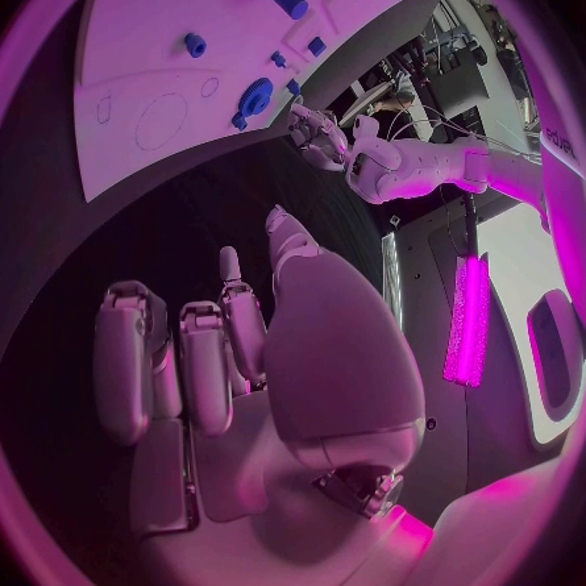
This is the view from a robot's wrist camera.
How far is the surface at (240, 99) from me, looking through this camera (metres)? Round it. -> approx. 0.19 m
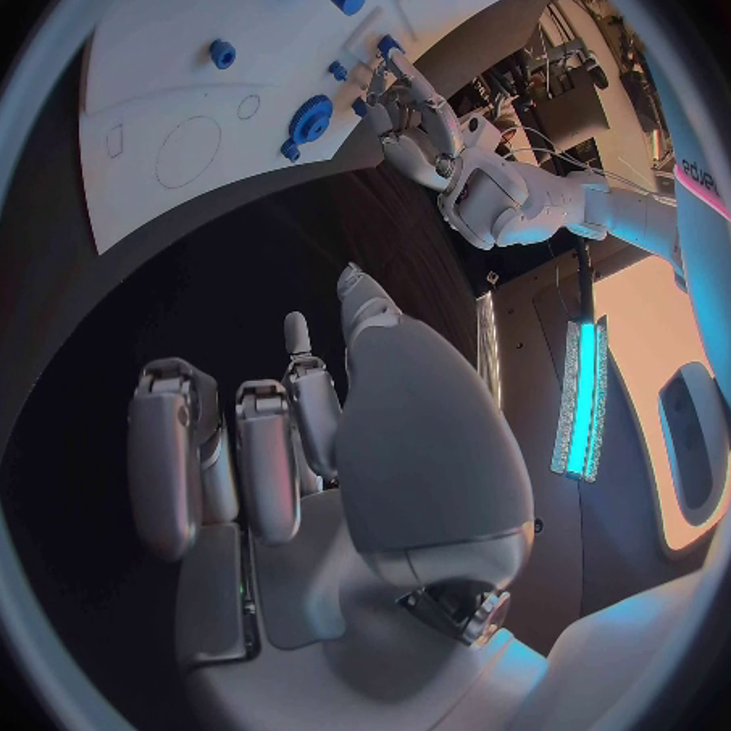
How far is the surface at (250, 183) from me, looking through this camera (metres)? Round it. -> approx. 0.24 m
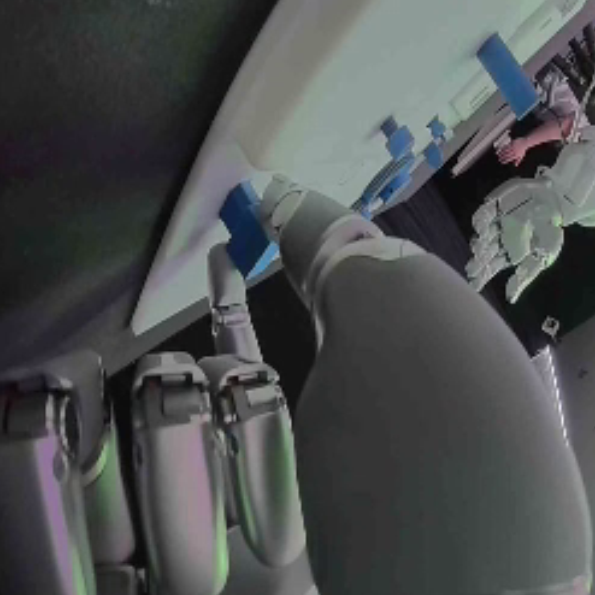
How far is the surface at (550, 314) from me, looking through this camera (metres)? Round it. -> approx. 2.33 m
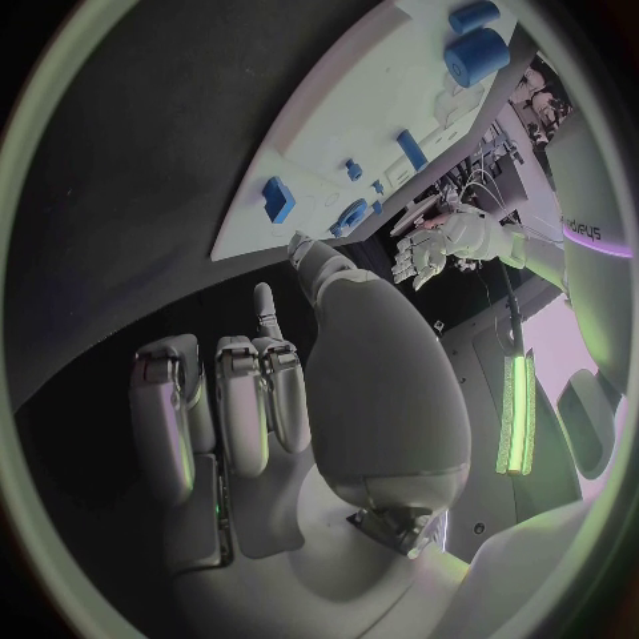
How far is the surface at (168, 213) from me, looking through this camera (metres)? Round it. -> approx. 0.09 m
